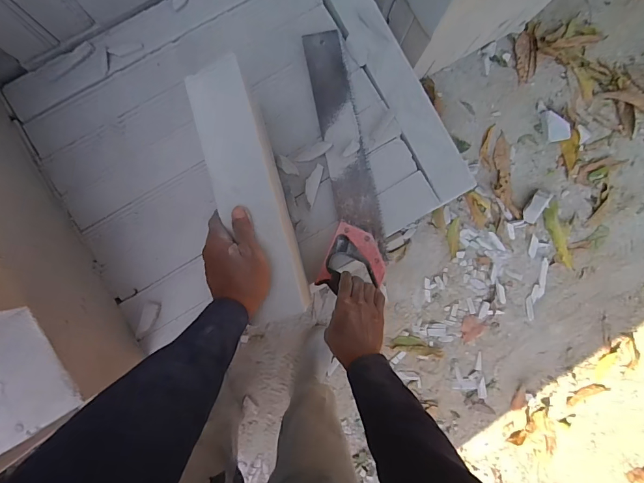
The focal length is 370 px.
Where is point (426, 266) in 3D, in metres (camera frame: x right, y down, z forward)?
(0.353, 0.085, 1.240)

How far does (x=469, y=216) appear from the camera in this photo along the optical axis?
125.0 centimetres

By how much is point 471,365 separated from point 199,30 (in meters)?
1.225

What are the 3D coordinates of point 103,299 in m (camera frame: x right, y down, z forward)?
(-0.367, 0.097, 0.626)

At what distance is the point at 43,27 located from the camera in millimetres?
643

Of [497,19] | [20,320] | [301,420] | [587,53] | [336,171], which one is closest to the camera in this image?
[20,320]

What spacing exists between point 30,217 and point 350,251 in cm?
50.1

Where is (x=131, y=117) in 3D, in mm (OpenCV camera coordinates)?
(-348, -227, 682)

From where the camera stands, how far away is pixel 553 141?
1.283 m

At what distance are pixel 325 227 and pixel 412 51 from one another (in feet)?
1.970

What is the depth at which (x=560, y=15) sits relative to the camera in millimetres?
1342

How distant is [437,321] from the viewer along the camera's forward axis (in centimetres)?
124.4

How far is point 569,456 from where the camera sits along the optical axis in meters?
1.275

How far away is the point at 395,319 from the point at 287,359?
0.388 meters

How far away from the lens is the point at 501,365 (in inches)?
49.26

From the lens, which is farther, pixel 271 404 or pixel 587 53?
pixel 587 53

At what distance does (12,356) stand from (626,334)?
170.9 centimetres

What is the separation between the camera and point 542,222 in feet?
4.167

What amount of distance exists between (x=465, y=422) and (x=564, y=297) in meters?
0.551

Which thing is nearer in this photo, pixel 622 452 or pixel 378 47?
pixel 378 47

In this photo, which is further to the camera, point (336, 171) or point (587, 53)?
point (587, 53)

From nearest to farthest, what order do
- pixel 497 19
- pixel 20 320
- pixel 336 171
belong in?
pixel 20 320 < pixel 336 171 < pixel 497 19

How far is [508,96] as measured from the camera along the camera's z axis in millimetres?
1292
